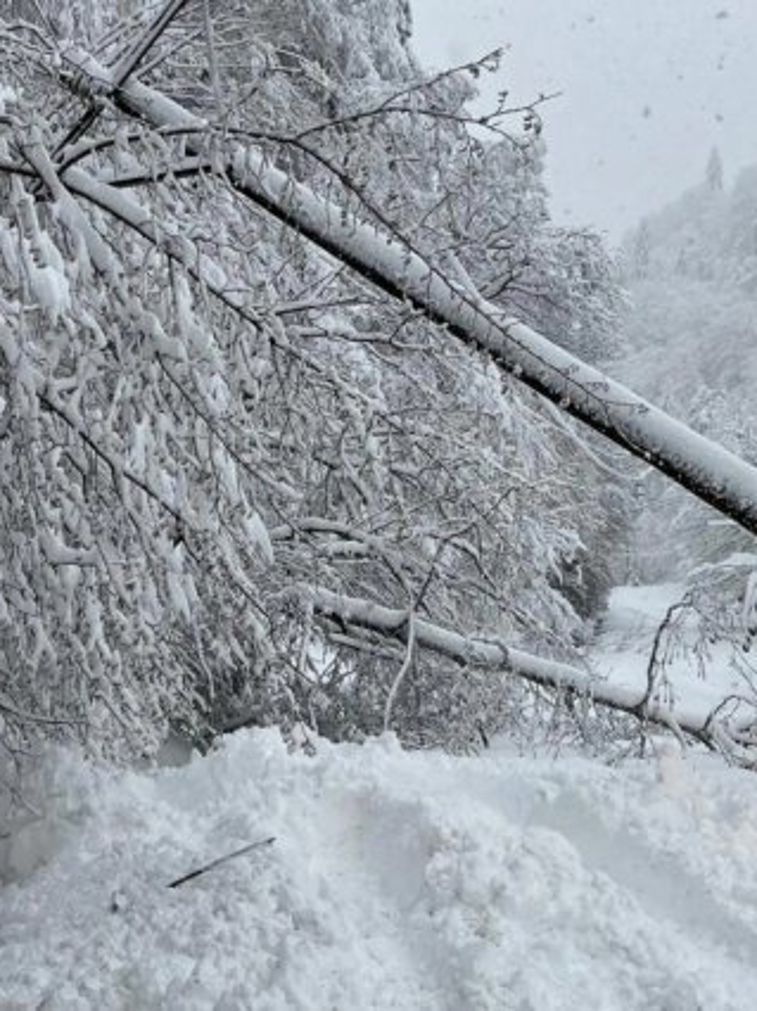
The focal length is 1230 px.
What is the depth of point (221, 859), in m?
3.72
